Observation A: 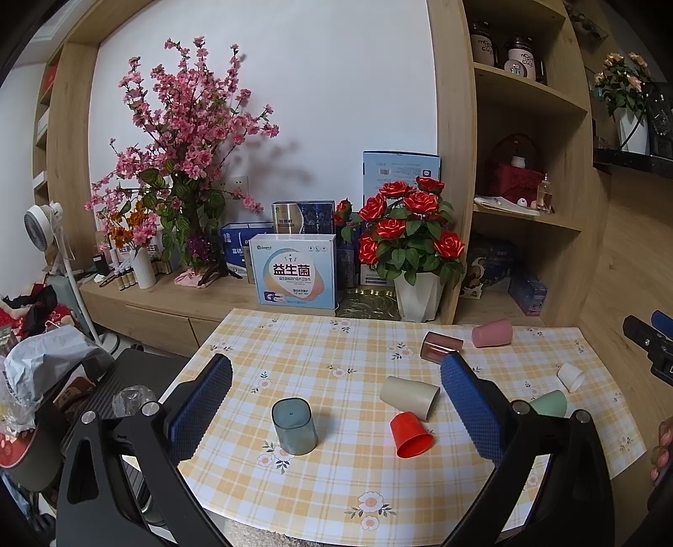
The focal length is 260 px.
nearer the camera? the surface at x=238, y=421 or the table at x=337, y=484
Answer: The table at x=337, y=484.
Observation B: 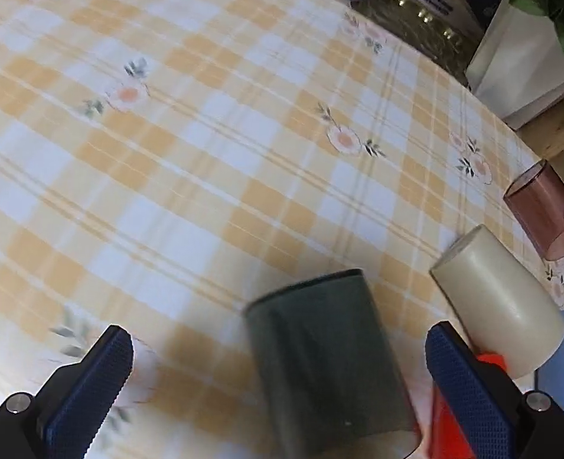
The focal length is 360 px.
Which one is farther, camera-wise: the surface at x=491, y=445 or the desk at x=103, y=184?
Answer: The desk at x=103, y=184.
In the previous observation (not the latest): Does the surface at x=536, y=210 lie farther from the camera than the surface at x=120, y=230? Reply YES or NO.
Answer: NO.
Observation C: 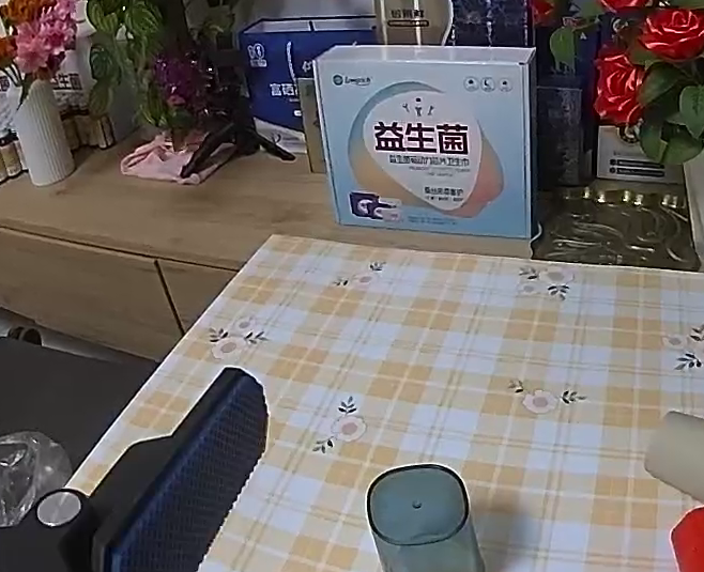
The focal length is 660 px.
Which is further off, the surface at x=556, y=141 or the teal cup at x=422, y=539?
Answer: The surface at x=556, y=141.
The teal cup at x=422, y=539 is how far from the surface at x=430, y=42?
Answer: 0.669 meters.
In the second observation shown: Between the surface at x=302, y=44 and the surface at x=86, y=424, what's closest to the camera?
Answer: The surface at x=86, y=424.
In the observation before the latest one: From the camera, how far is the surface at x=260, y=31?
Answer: 0.303 meters.
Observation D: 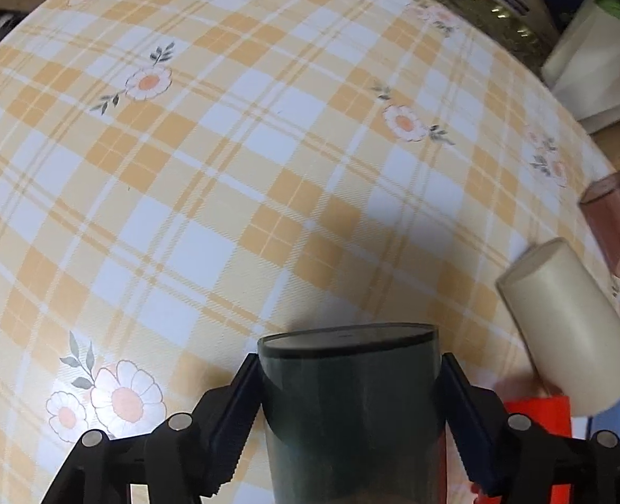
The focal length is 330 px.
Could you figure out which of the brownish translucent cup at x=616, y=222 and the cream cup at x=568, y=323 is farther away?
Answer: The brownish translucent cup.
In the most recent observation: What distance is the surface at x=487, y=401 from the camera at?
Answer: 0.076 meters.
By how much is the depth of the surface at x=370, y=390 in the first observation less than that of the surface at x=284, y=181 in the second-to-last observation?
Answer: 0.559 meters.
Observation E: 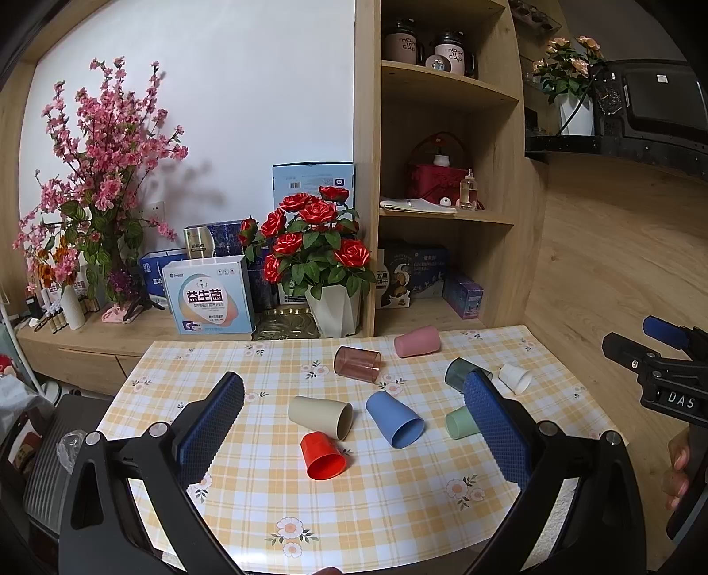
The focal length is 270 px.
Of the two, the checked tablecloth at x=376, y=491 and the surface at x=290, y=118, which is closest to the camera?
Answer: The checked tablecloth at x=376, y=491.
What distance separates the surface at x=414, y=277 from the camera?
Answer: 1.010 meters.
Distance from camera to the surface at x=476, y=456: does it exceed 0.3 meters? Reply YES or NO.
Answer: YES.
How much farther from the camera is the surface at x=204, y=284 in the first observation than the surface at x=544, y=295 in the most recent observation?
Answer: 0.325 meters.
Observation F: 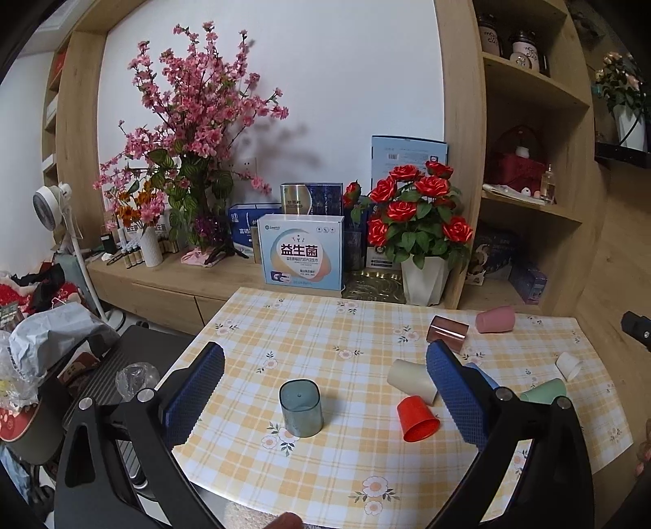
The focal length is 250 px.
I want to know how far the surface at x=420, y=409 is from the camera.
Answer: 0.344 meters.
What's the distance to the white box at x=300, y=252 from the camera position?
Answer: 0.801 meters.
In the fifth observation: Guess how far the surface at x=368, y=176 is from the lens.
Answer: 0.638 meters.
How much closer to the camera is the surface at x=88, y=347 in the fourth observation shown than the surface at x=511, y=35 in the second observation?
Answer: 0.225 meters.
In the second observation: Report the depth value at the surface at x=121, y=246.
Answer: 0.188 meters.
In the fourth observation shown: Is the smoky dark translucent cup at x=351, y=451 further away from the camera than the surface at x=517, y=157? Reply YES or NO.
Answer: NO.
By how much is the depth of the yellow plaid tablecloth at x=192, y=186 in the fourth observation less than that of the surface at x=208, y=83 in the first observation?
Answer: 0.448 meters.
